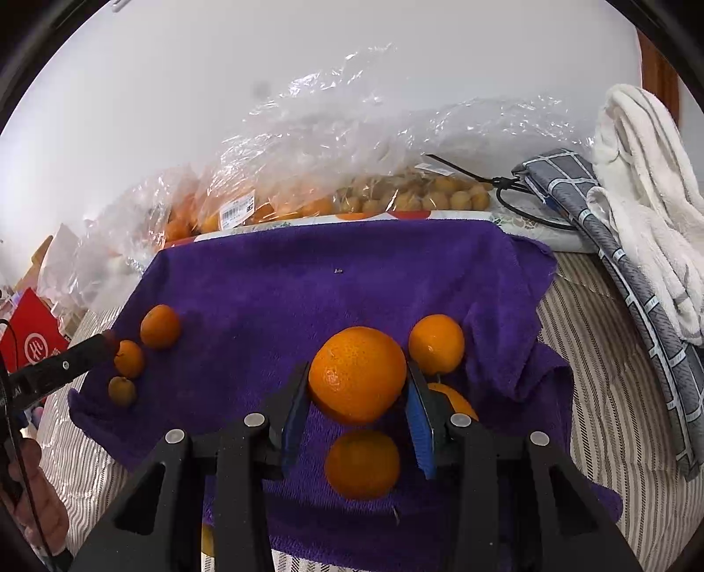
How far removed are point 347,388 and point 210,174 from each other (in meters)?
0.335

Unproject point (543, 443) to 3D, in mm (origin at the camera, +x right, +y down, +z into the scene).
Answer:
(58, 44, 60)

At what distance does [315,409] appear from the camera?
0.143 metres

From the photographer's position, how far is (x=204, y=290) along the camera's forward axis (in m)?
0.230

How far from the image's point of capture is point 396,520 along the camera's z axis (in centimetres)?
9.5

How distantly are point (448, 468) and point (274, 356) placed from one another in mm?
135

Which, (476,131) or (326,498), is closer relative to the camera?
(326,498)

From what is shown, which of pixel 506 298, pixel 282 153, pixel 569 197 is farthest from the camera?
pixel 282 153

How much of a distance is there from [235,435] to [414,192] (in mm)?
247

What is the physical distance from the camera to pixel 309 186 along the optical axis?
0.855 feet

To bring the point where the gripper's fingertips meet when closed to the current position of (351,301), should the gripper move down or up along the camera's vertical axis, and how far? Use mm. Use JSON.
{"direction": "up", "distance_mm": 35}

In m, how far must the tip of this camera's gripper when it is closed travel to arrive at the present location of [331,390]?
0.035

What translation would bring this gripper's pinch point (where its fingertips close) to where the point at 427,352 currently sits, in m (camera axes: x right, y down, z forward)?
(0.035, -0.010, 0.003)

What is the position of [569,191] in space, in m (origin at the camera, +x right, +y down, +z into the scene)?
(0.177, -0.090, 0.161)

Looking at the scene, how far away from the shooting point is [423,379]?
0.101 meters

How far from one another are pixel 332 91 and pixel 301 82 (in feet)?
0.135

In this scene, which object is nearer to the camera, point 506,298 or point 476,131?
point 506,298

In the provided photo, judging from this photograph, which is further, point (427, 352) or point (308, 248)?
point (308, 248)

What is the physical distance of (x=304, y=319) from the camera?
18.9cm

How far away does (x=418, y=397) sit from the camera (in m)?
0.091

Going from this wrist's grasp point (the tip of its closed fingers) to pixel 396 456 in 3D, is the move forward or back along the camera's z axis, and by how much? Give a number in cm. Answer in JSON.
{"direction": "back", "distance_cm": 2.9}

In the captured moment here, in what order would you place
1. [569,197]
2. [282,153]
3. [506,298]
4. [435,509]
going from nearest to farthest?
[435,509]
[506,298]
[569,197]
[282,153]

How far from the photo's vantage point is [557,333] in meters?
0.149

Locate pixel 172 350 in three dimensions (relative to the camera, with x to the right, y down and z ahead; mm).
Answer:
(-156, 43, 188)

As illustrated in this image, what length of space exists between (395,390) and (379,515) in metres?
0.068

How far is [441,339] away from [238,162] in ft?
0.978

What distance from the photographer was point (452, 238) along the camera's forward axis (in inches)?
7.16
